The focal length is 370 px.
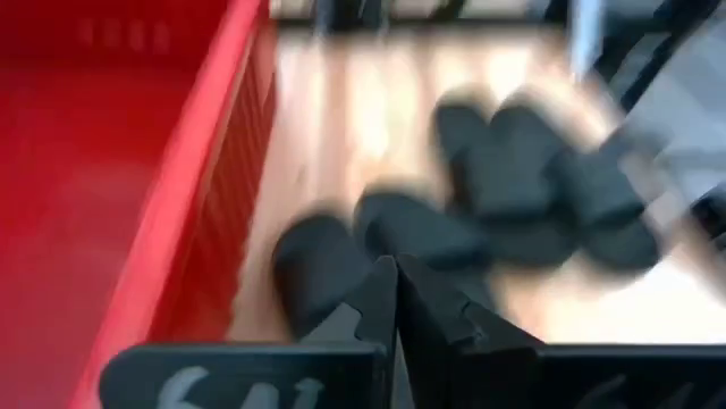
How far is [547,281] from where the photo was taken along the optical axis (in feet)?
1.204

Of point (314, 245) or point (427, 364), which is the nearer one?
point (427, 364)

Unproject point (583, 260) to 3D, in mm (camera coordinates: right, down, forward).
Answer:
(225, 54, 377)

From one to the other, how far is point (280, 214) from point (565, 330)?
30.8cm

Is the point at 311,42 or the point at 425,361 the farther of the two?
the point at 311,42

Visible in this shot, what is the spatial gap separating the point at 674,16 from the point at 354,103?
592 millimetres

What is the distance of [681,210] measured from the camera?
16.51 inches

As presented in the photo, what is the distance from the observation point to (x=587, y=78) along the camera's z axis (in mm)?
586

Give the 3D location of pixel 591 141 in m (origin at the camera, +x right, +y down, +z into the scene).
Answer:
(0.307, -0.091, 0.496)

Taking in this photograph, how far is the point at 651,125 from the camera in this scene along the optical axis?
0.518m

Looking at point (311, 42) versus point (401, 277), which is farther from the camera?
point (311, 42)

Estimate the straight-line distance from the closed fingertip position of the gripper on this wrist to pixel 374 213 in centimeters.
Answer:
25.5

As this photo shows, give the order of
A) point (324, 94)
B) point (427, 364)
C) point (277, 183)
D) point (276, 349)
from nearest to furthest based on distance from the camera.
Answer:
point (276, 349) < point (427, 364) < point (277, 183) < point (324, 94)

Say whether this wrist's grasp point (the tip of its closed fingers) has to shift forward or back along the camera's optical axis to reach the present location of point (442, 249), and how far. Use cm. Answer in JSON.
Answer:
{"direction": "forward", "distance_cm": 20.4}

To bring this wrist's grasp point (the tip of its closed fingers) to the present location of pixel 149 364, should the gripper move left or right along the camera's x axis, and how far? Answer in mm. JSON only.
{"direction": "left", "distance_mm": 31}

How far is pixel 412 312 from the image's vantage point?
0.271 feet

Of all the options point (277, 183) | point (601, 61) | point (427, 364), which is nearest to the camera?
point (427, 364)

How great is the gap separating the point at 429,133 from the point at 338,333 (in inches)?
18.23

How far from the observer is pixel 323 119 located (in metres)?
0.516

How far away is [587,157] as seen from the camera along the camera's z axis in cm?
38.9

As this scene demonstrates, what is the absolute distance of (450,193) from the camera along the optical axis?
429 millimetres

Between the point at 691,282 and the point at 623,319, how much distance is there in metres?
0.095

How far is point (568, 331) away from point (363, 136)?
1.064 feet

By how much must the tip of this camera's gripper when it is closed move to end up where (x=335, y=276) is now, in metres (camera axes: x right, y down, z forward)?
(-0.035, 0.036, 0.189)

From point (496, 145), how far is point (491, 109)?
0.160m

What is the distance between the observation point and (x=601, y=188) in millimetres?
371

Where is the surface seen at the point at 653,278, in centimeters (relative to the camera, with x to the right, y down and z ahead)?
(29.3, 7.2, 36.9)
